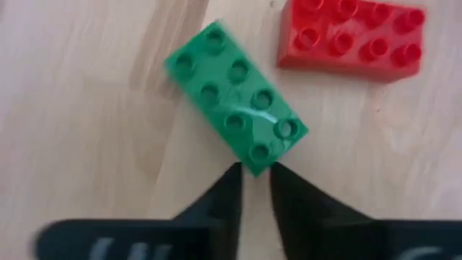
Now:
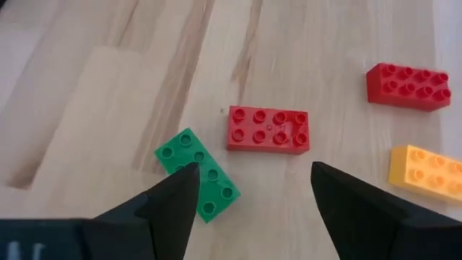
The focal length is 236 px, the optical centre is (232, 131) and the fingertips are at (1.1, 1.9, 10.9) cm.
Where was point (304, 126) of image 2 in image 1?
[419, 33]
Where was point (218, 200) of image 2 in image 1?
[273, 140]
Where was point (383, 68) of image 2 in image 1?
out of view
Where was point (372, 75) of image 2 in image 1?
out of view
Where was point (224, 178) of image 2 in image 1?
[284, 105]
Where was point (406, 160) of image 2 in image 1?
out of view
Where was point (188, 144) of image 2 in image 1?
[218, 49]
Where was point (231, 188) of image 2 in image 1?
[295, 121]
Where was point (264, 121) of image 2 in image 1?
[352, 19]
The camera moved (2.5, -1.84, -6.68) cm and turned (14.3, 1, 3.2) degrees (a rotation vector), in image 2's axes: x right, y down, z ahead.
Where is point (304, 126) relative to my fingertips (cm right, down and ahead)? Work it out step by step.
In image 1: (419, 33)
Lens distortion: small
Without the rotation = (419, 33) rotated by (-14.3, -1, -3.2) degrees = (396, 88)
Shift in x = 396 - 304 = 92 px
Pixels from centre = 396 - 232 = 164 px
Depth = (focal length × move right - pixels from centre × move ahead) / shift = (236 × 2.5 - 164 × (-6.68)) / 92 = (590 - (-1095.52)) / 92 = 1685.52 / 92 = 18.3 cm
Right of the camera = (x - centre x) × depth / focal length = (304 - 232) × 18.3 / 236 = 5.6 cm
Down from the camera = (y - centre y) × depth / focal length = (126 - 131) × 18.3 / 236 = -0.4 cm
Offset = (right, down, depth) - fingertips = (5.6, -0.4, 18.3) - (1.1, 1.9, 10.9) = (4.5, -2.3, 7.4) cm
Between the fingers? no
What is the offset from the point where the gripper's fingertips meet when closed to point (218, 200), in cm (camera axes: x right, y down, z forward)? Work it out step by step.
In image 1: (273, 140)
Lens distortion: small
Without the rotation = (273, 140) rotated by (-14.3, -1, -3.2) degrees = (272, 198)
Shift in x = 272 - 218 = 54 px
Pixels from centre = 272 - 232 = 40 px
Depth = (focal length × move right - pixels from centre × move ahead) / shift = (236 × 2.5 - 40 × (-6.68)) / 54 = (590 - (-267.2)) / 54 = 857.2 / 54 = 15.9 cm
Right of the camera = (x - centre x) × depth / focal length = (218 - 232) × 15.9 / 236 = -0.9 cm
Down from the camera = (y - centre y) × depth / focal length = (200 - 131) × 15.9 / 236 = 4.6 cm
Offset = (right, down, depth) - fingertips = (-0.9, 4.6, 15.9) - (1.1, 1.9, 10.9) = (-2.0, 2.7, 5.0) cm
Between the fingers? no
